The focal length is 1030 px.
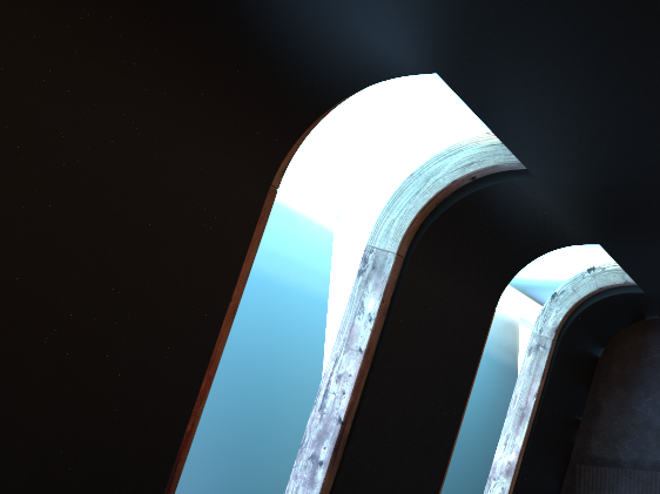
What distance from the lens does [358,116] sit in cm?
597

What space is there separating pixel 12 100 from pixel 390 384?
314cm

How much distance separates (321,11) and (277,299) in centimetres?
346

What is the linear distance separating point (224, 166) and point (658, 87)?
1575mm

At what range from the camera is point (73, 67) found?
2.85m

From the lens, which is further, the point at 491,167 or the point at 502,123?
the point at 491,167

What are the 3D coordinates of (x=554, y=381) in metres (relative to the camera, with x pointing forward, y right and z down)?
(8.31, 1.78, 1.06)

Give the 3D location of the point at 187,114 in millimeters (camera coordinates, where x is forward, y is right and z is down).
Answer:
(3338, -466, -433)

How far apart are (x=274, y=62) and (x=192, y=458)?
2.84 metres

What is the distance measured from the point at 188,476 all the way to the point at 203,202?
8.12 feet

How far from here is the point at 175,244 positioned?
3490 mm

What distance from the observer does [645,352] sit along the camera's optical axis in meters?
9.35

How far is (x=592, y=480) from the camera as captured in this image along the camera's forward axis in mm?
9316

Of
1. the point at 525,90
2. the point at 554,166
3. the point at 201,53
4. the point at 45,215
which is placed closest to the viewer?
the point at 45,215

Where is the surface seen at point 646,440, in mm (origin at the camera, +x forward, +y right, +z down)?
(9209, 2758, 1677)

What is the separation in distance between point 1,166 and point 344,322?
8.83 feet

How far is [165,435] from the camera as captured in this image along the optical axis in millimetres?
3738

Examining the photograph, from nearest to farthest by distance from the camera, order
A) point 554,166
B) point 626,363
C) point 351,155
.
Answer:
point 554,166 < point 351,155 < point 626,363

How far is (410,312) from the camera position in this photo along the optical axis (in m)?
5.41

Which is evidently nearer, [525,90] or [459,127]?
[525,90]

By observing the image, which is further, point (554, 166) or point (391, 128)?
point (391, 128)

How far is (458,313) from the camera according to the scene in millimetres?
6032

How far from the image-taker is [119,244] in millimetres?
3236
